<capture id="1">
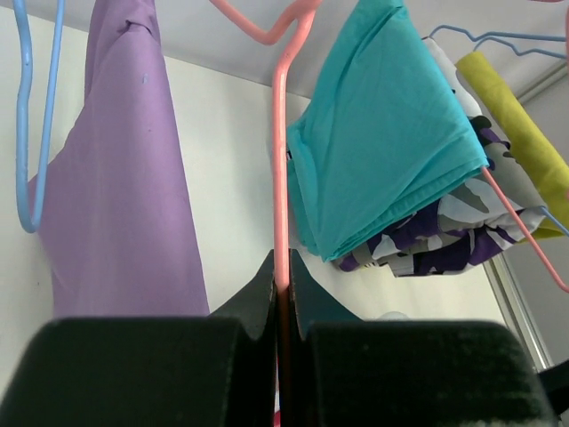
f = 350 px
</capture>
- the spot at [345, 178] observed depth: 44.9 centimeters
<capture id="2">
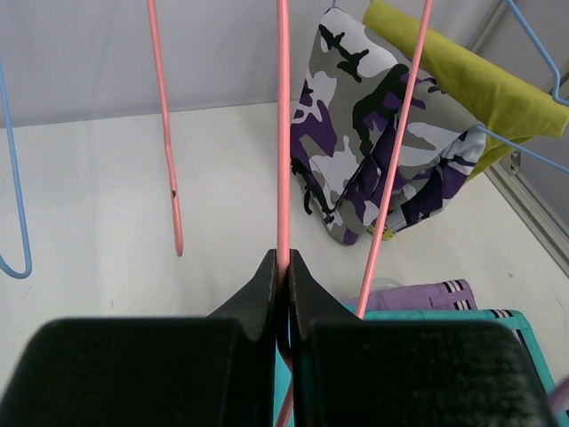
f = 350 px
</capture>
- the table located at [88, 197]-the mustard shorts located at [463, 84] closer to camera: the mustard shorts
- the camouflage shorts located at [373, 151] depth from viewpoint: 46.3 centimeters
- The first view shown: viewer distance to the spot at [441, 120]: 34.6 centimeters
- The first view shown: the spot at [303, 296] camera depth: 9.4 centimeters
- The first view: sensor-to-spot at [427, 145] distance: 35.3 centimeters
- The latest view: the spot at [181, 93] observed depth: 69.5 centimeters
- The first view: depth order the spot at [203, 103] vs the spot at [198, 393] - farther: the spot at [203, 103]
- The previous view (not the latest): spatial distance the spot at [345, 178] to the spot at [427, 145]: 12.0 centimeters
